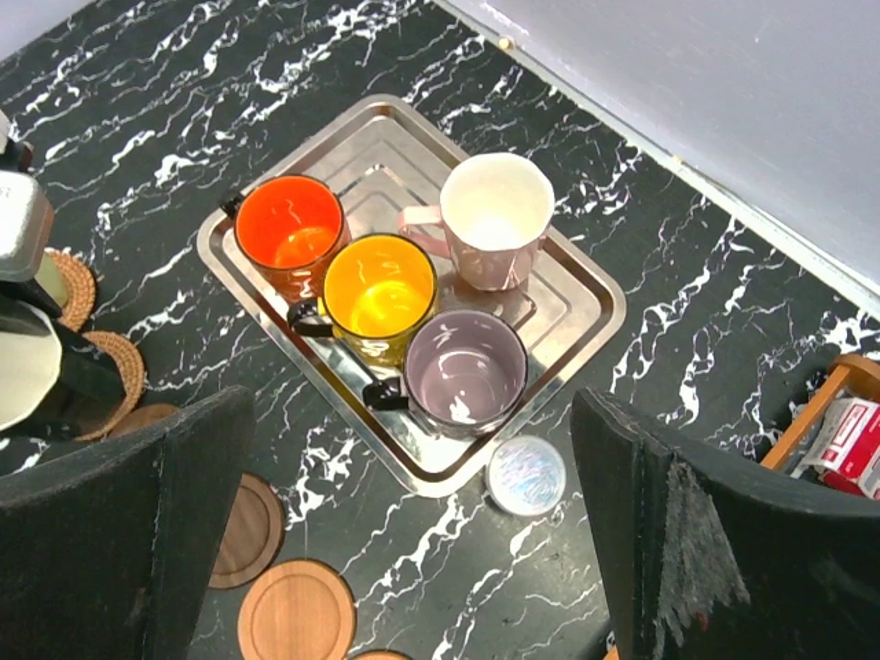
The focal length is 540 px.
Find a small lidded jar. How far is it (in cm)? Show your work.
Location: (530, 475)
Endpoints: (515, 515), (535, 436)
Size in pixels = sqrt((535 - 515)^2 + (515 - 436)^2) = 81 px
Actual size ≈ 5.8 cm
Distance = focal length * actual size / size in pixels = 540 * 5.8 / 81 = 38.7 cm
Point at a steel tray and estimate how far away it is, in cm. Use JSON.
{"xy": [585, 296], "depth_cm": 49.4}
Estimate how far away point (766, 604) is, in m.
0.067
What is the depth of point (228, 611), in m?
0.420
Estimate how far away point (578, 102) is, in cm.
56.5
